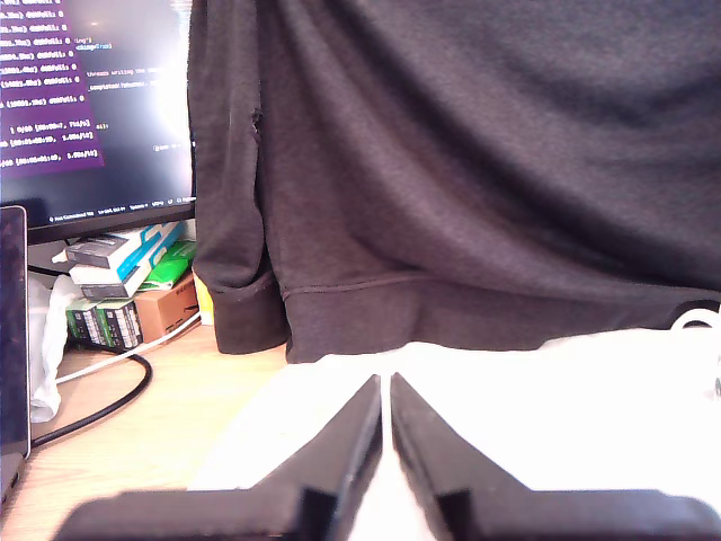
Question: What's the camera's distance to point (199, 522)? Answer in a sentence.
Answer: Point (199, 522) appears at a camera distance of 2.1 inches.

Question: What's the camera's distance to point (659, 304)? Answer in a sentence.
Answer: Point (659, 304) appears at a camera distance of 17.9 inches.

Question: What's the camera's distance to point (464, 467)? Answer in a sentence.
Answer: Point (464, 467) appears at a camera distance of 3.3 inches.

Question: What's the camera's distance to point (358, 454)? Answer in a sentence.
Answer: Point (358, 454) appears at a camera distance of 3.6 inches.

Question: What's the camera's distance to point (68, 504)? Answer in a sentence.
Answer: Point (68, 504) appears at a camera distance of 13.7 inches.

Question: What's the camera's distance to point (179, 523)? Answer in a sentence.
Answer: Point (179, 523) appears at a camera distance of 2.1 inches.

